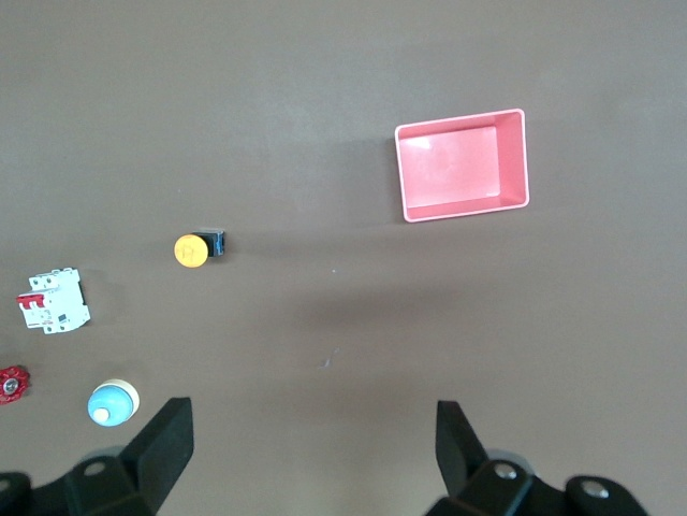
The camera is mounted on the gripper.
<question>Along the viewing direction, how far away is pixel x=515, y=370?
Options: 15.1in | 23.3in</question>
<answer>23.3in</answer>
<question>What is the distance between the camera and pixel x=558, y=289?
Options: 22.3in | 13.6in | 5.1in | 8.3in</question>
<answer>22.3in</answer>
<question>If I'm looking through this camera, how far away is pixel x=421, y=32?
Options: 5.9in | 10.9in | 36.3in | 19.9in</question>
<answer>19.9in</answer>
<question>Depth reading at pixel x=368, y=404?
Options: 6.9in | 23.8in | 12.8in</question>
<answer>23.8in</answer>
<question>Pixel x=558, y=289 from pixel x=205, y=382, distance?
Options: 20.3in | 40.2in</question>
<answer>20.3in</answer>
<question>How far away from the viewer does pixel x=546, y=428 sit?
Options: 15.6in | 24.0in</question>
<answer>24.0in</answer>
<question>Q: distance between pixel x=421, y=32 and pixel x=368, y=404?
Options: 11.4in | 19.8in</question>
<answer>19.8in</answer>
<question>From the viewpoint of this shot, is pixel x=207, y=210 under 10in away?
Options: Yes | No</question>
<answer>No</answer>
